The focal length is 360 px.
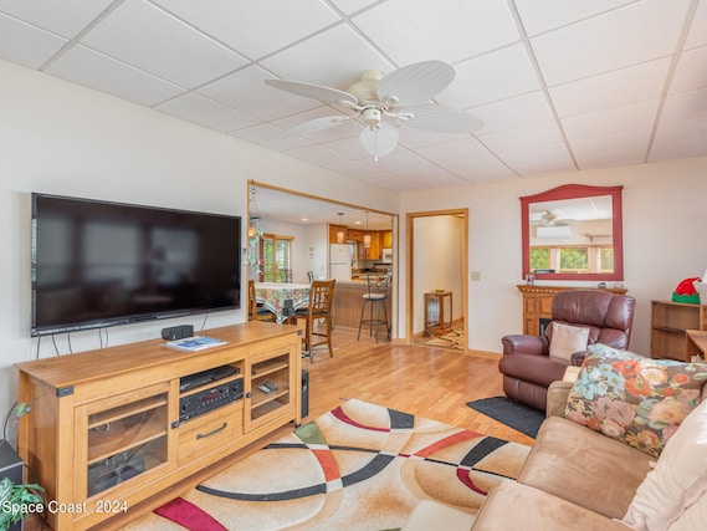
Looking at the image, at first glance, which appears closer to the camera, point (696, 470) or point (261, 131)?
point (696, 470)

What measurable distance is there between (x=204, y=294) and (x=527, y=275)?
3.94 meters

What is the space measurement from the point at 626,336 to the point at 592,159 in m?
1.88

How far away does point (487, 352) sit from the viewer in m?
5.01

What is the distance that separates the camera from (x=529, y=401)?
3.06 metres

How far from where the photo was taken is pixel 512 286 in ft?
15.9

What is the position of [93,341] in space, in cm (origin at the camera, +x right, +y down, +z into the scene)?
(-167, 49, 228)

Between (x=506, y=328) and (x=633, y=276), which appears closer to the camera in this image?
(x=633, y=276)

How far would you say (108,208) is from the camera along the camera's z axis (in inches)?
85.4

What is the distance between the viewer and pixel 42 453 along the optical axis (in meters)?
1.68

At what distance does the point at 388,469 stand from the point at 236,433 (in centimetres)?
99

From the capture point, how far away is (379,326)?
633 centimetres

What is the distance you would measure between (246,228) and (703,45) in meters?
3.15

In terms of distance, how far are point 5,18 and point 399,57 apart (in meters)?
1.87

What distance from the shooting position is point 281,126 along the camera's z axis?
290 cm

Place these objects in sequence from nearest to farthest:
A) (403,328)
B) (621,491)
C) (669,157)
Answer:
(621,491)
(669,157)
(403,328)

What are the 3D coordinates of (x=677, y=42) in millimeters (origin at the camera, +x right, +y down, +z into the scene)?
(1605, -1101, 1796)

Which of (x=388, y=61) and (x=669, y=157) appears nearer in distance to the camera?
(x=388, y=61)

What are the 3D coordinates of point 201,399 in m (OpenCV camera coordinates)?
(-0.90, 0.79, 2.11)

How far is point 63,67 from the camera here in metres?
2.03

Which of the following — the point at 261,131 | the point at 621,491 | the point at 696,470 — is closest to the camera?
the point at 696,470

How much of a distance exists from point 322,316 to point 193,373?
2.97m

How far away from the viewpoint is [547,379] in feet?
9.55
